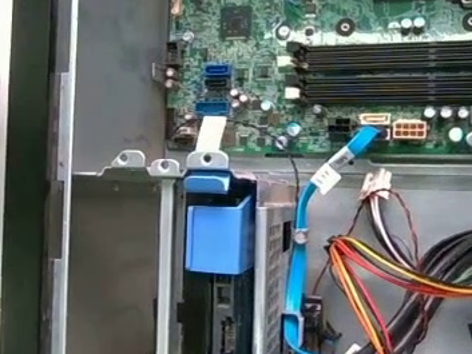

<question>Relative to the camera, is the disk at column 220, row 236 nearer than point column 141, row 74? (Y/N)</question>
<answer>Y.</answer>
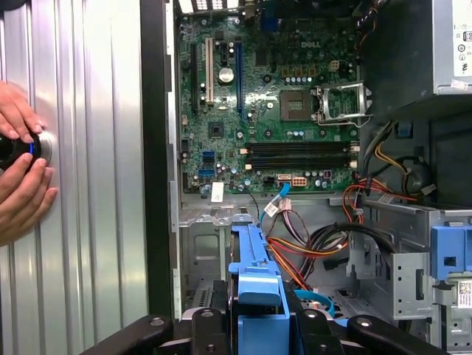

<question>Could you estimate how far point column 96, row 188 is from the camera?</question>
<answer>Roughly 0.418 m.</answer>
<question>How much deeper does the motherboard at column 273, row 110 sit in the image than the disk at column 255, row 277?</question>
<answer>Roughly 0.278 m.</answer>
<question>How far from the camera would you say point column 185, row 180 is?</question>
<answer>Roughly 0.398 m.</answer>
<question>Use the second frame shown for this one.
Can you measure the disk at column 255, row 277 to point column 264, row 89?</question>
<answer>Roughly 0.324 m.</answer>
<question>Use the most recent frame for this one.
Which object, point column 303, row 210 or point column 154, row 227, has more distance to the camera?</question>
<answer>Point column 303, row 210.</answer>
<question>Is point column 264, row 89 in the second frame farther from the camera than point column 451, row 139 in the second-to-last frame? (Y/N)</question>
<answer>Y.</answer>
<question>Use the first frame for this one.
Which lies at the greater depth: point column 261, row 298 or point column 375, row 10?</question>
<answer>Point column 375, row 10.</answer>
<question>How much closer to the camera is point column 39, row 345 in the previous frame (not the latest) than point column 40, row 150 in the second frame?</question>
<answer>0.189 m.</answer>
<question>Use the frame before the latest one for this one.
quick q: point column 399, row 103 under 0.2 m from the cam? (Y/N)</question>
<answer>N.</answer>
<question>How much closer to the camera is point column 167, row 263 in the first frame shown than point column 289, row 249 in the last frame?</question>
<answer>0.131 m.</answer>
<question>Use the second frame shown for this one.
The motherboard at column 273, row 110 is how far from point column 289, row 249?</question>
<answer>Roughly 0.186 m.</answer>
